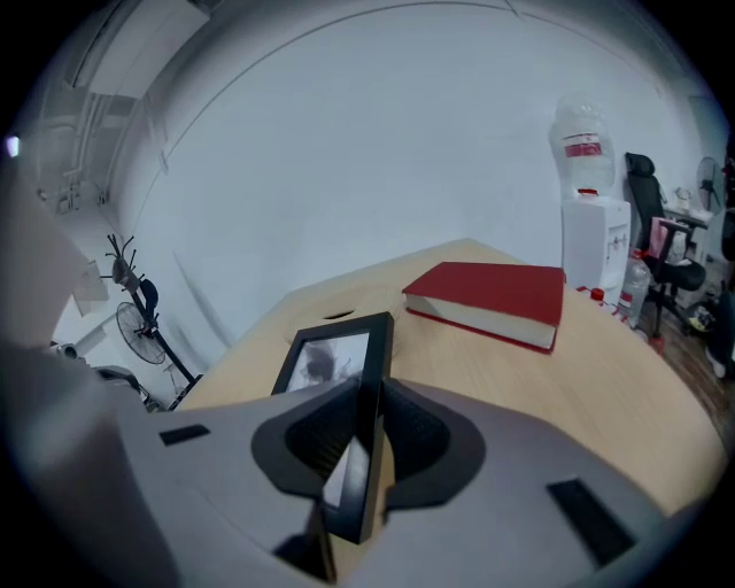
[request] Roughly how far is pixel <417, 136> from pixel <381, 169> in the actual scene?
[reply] 22.3 centimeters.
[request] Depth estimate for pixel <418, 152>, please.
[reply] 61.9 centimeters.
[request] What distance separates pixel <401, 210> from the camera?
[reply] 74.4 centimeters.
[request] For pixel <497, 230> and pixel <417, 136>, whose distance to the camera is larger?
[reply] Pixel <497, 230>.
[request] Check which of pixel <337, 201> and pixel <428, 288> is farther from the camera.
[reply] Pixel <337, 201>.
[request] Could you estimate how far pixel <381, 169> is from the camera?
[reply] 67.2 centimeters.
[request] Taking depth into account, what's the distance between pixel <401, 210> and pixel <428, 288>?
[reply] 55.8 centimeters.
